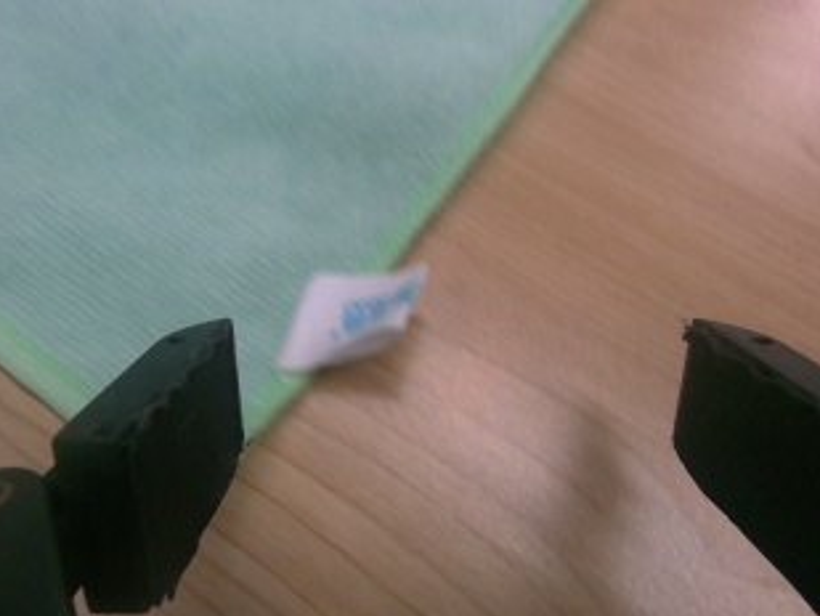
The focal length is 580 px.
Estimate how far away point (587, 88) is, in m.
0.161
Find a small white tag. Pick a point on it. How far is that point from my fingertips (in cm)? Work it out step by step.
Where the fingertips would meet: at (452, 362), depth ≈ 11.2 cm
Small white tag: at (354, 317), depth ≈ 13.3 cm
Forward = object depth − fingertip depth = 13.3 − 11.2 = 2.1 cm
Right of the fingertips ≈ -2.1 cm
Down from the fingertips ≈ -0.9 cm
Straight-line distance = √(forward² + right² + down²) = √(2.1² + (-2.1)² + (-0.9)²) = 3.1 cm
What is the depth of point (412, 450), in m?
0.121
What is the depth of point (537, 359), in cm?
12.9
